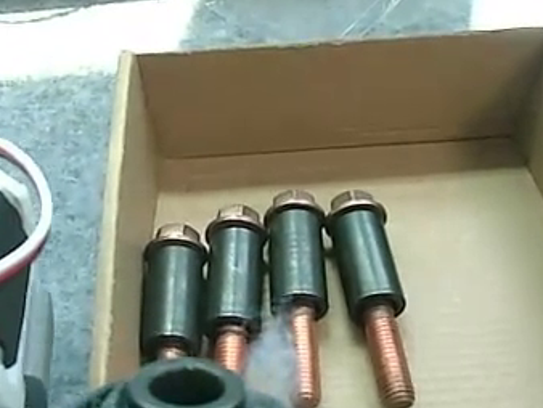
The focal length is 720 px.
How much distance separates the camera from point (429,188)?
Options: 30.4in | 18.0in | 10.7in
10.7in
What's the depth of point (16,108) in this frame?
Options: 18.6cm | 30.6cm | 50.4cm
30.6cm
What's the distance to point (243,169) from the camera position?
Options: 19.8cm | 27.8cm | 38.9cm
27.8cm
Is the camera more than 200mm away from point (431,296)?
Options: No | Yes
Yes
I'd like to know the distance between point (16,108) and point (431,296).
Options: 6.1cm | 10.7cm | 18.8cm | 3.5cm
18.8cm
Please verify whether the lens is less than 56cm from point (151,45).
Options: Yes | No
Yes
